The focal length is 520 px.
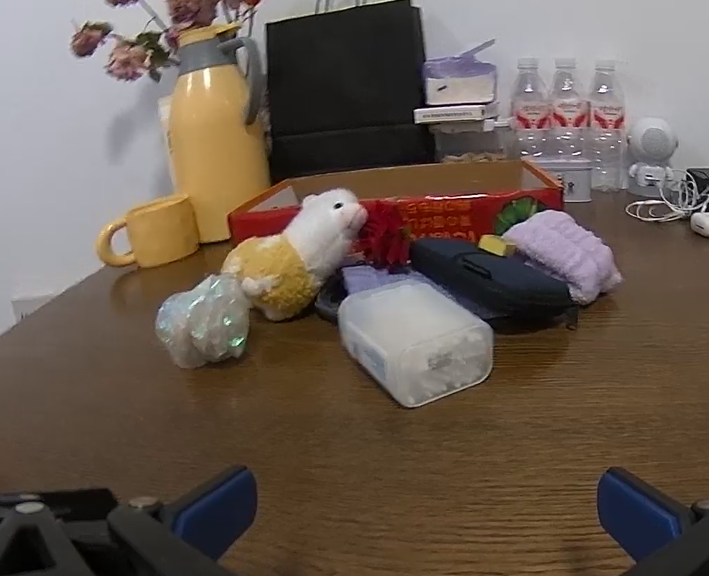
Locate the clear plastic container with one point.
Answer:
[417, 343]

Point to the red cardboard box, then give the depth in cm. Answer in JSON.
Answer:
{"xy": [428, 206], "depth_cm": 45.9}

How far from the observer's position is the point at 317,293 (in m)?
0.415

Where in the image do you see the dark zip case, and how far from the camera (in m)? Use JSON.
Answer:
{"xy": [491, 280], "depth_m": 0.332}

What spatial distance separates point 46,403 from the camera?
13.78 inches

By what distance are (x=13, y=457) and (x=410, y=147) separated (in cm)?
66.0

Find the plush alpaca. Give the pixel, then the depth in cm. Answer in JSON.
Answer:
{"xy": [301, 255], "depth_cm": 39.7}

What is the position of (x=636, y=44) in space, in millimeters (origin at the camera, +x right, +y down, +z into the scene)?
(445, -421, 707)

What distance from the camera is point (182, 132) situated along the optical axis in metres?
0.681

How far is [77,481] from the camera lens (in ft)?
0.833

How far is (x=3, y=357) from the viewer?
0.464 metres

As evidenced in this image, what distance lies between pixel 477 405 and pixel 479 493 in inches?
2.70

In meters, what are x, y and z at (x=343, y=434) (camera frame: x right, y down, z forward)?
(-0.007, 0.076, 0.265)

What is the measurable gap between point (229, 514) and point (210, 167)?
0.638 metres

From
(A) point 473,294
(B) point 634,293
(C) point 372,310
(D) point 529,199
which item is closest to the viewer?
(C) point 372,310

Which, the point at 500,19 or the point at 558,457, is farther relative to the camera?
the point at 500,19

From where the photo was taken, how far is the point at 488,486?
0.212 m

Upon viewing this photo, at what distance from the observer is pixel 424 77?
705 mm

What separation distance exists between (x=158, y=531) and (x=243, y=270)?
330mm

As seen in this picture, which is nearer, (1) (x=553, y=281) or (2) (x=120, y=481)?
(2) (x=120, y=481)

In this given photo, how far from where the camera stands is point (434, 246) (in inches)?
15.72
